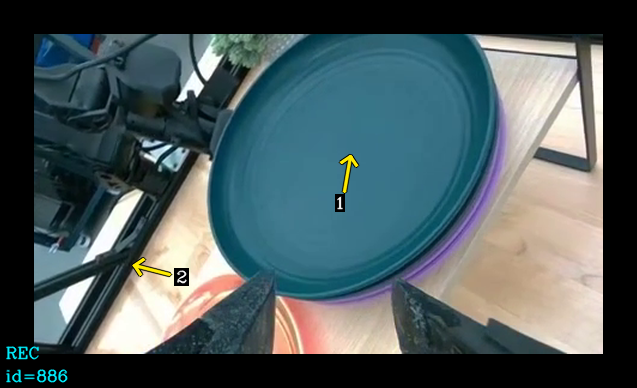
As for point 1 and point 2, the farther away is point 2.
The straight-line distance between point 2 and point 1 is 55.6 centimeters.
